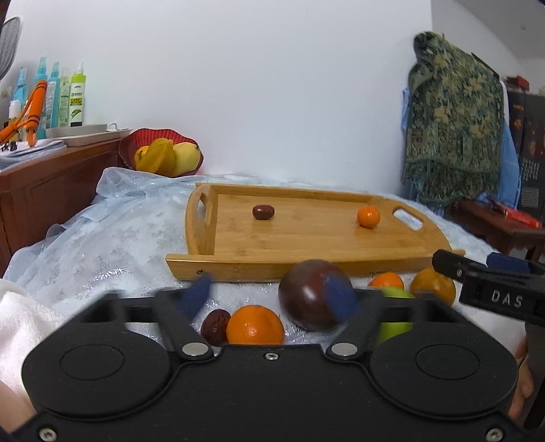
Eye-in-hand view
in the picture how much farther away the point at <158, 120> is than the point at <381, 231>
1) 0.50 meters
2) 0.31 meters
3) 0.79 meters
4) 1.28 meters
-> 2
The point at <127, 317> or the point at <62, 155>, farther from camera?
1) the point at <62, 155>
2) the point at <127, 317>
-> 1
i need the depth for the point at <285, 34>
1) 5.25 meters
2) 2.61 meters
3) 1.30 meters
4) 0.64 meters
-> 4
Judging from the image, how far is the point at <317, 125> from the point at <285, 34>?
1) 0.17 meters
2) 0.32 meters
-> 2
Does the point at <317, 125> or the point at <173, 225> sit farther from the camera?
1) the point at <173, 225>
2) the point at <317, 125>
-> 2
